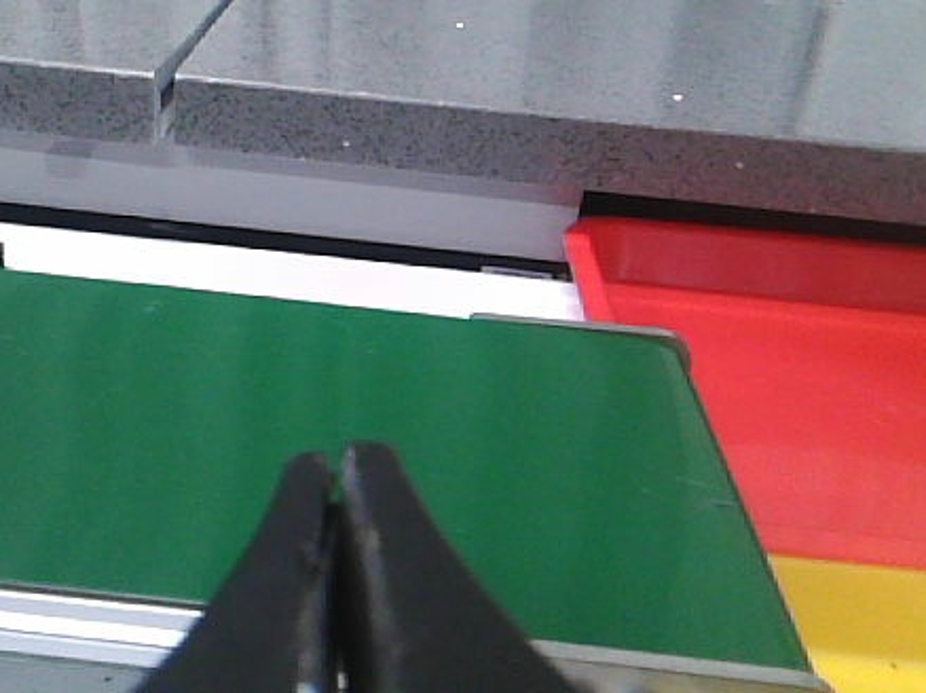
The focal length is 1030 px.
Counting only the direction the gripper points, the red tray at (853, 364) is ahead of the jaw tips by 0.338m.
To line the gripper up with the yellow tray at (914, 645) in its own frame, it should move 0.179m right and 0.159m down.
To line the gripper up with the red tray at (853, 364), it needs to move 0.243m right.
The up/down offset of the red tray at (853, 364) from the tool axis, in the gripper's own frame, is 0.152m down.
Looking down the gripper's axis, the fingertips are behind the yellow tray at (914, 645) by 0.159m.
